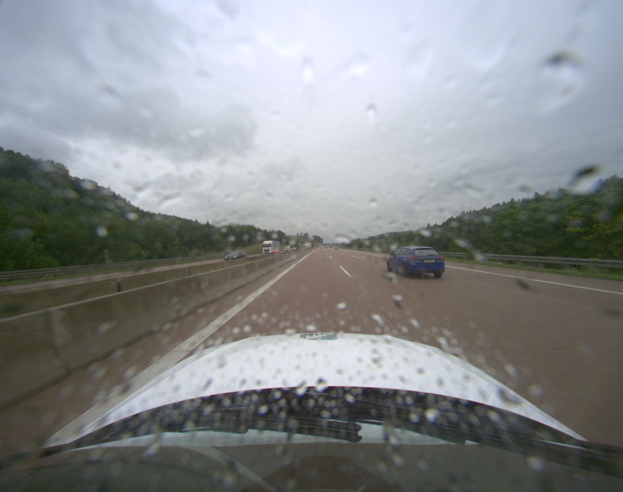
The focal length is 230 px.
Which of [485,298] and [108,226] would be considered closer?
[485,298]

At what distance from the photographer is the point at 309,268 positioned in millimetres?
15850

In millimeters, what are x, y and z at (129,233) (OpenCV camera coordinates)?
(-38481, -2278, 48129)

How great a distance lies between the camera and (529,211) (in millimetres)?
42507

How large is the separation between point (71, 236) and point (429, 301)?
58985 millimetres

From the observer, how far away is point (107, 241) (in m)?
41.2

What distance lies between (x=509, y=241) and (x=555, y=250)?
6661 mm

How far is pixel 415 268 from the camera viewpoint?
967cm

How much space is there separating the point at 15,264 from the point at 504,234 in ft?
247

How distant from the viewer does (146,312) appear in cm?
429

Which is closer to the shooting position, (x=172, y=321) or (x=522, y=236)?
(x=172, y=321)

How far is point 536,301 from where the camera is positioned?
237 inches

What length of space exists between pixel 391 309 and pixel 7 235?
4528 cm

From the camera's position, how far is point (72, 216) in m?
50.8

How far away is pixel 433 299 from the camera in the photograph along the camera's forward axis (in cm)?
644

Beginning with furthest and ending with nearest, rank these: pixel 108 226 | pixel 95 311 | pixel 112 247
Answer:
pixel 108 226 → pixel 112 247 → pixel 95 311

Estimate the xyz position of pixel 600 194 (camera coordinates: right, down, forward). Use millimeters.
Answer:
(44142, -7644, 36167)

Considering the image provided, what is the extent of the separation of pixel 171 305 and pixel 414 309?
537 centimetres

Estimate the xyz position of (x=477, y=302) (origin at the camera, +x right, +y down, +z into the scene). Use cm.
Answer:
(418, 147, 601)

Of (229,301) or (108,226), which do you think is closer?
(229,301)

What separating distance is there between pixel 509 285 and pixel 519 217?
148ft

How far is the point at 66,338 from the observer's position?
2.95m

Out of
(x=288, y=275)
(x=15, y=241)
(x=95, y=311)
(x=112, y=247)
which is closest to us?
(x=95, y=311)
